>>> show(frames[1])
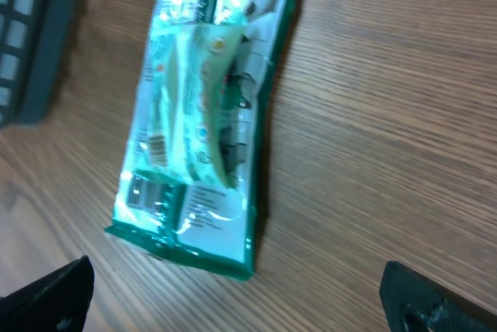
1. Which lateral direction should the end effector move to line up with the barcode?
left
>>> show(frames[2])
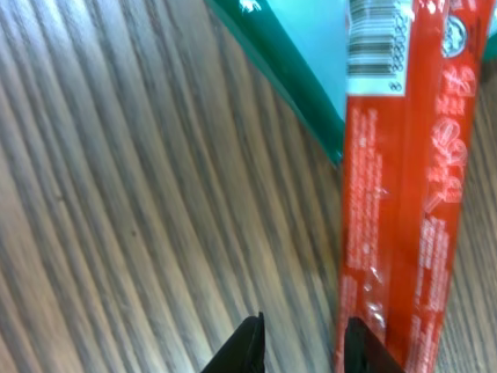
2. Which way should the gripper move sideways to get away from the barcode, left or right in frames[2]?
left
